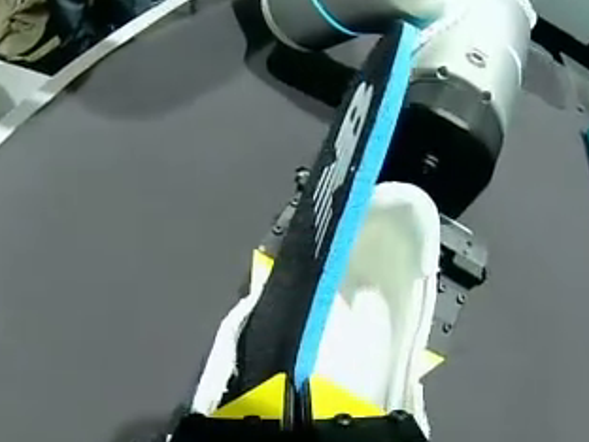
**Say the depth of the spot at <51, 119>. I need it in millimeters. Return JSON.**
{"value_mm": 329}

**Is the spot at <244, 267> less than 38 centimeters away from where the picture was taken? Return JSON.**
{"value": true}

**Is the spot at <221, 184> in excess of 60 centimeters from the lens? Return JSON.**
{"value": false}

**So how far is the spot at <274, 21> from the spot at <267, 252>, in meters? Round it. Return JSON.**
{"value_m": 0.24}

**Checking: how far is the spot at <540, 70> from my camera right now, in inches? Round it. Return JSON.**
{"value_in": 23}

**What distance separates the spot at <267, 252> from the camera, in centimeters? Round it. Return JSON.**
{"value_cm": 22}

